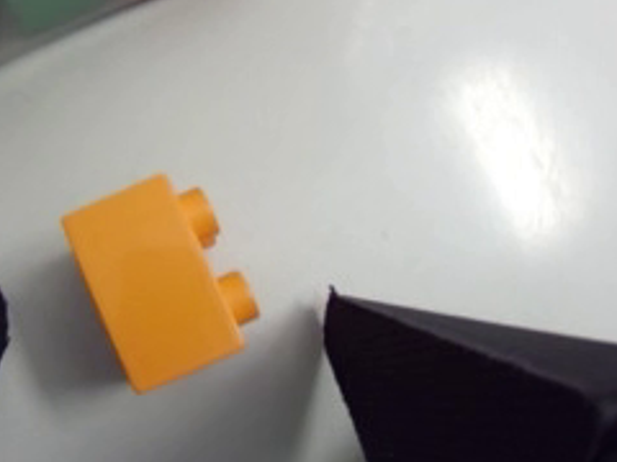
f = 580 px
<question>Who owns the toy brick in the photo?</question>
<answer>Can't tell from the photo</answer>
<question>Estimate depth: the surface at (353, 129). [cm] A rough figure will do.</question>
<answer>13 cm</answer>
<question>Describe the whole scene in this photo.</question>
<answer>A toy building brick lies on its side on a glossy white surface, with its studs pointing to the right. Dark gripper parts reach in from the lower right and the left edge, and something green is partly visible in the top left corner. Light reflects brightly off the surface on the right.</answer>
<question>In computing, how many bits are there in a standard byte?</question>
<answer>Eight</answer>
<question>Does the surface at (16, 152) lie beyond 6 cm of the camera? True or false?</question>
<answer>true</answer>
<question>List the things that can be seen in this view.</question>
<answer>Orange toy brick, black gripper parts, white surface, green object in the corner</answer>
